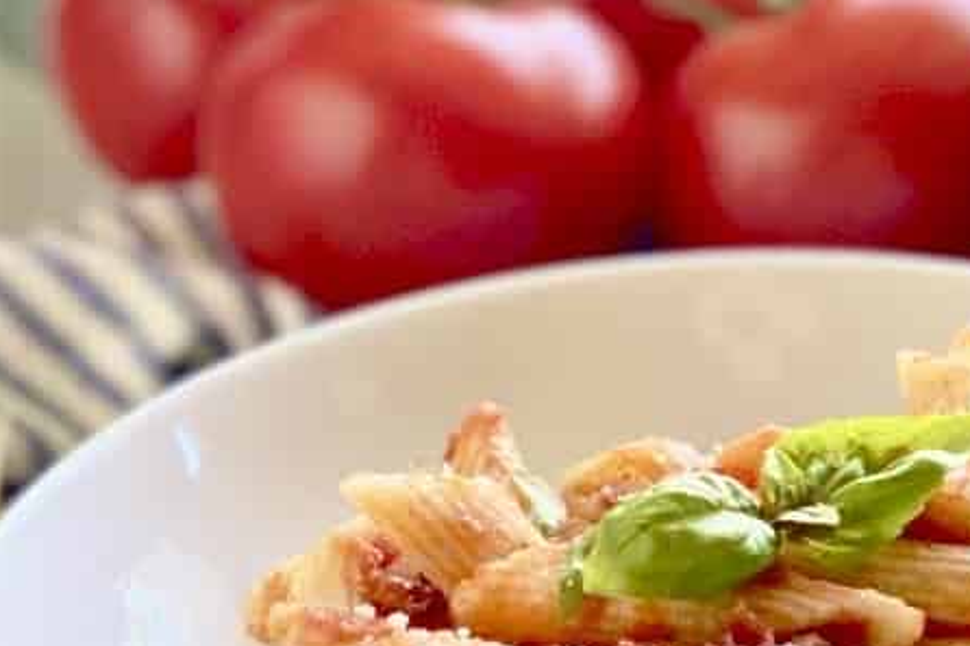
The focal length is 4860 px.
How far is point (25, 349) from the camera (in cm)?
83.5
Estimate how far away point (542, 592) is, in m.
0.635
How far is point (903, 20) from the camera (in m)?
0.851
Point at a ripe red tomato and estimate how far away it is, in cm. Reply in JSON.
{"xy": [423, 142], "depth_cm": 84.3}
